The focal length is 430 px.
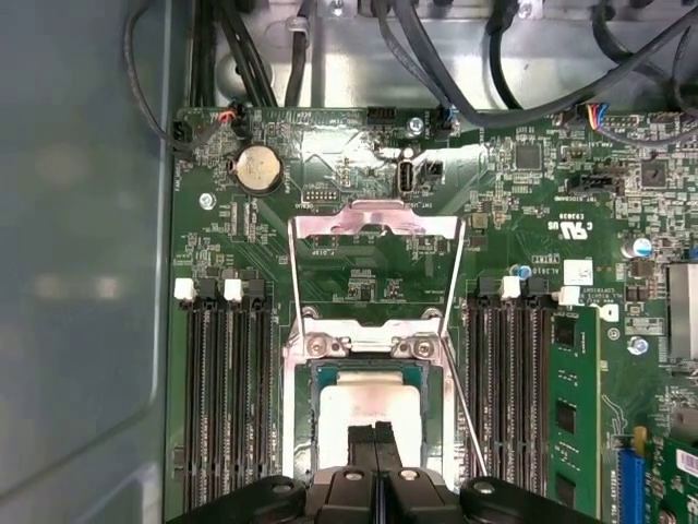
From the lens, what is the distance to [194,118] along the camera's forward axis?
0.652 ft

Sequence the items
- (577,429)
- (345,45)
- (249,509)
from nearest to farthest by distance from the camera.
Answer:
(249,509) → (577,429) → (345,45)

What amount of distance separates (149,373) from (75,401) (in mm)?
50

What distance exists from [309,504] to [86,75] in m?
0.142

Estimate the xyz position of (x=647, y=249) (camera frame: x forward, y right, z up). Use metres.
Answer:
(0.186, 0.131, 0.007)

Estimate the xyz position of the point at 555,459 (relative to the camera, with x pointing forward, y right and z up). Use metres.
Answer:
(0.179, 0.087, -0.080)

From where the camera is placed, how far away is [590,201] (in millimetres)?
197

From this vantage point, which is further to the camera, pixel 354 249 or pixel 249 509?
pixel 354 249

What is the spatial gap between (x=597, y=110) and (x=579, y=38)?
0.062m

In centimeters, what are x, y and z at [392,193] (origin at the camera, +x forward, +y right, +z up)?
(19.7, 2.1, 3.3)

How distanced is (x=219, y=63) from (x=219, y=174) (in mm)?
63

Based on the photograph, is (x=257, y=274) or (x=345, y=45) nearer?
(x=257, y=274)

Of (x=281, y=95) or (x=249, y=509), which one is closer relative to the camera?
(x=249, y=509)

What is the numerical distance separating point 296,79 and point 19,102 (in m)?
0.131

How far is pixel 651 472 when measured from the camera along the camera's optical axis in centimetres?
17.5

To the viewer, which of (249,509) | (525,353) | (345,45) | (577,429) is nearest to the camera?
(249,509)

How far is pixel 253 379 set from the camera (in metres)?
0.191

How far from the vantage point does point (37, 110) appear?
0.373 ft

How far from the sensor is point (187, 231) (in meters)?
0.196

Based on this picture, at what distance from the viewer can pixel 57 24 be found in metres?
0.122

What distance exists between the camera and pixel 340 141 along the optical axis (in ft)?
0.650

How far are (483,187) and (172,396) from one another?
0.551 ft

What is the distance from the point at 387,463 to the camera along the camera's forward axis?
0.396 feet
